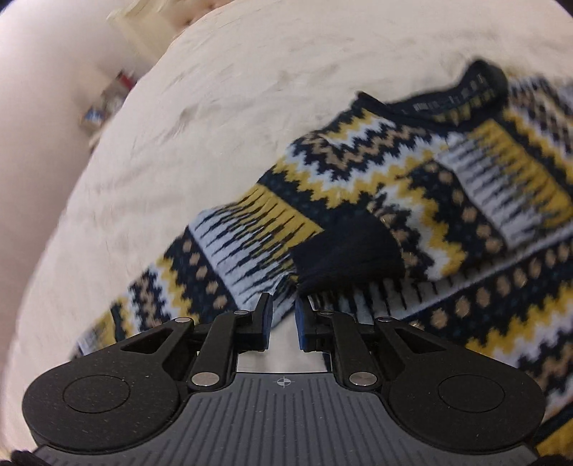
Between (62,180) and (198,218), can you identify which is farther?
(62,180)

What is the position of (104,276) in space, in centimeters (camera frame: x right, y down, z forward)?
(-25.3, 4.6, 31.0)

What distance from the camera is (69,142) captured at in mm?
1077

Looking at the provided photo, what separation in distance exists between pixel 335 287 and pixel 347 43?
40.3 centimetres

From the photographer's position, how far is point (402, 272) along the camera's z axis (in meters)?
0.164

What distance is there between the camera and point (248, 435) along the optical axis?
0.145 ft

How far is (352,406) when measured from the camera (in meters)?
0.052

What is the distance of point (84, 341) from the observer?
25.3 cm

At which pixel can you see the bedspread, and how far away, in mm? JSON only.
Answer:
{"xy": [215, 125], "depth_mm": 360}

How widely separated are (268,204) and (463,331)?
18.7 centimetres

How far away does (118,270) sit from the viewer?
30.1 cm

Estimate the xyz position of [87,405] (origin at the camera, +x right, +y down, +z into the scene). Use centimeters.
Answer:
(-4.7, 3.9, 4.2)

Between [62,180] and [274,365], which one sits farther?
[62,180]

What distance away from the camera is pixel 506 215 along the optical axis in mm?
144

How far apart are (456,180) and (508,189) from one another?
4.7cm

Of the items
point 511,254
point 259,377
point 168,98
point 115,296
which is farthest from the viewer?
point 168,98

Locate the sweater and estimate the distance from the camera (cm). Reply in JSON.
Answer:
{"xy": [358, 172], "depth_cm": 21.7}

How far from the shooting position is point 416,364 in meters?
0.064

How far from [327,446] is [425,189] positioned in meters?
0.190
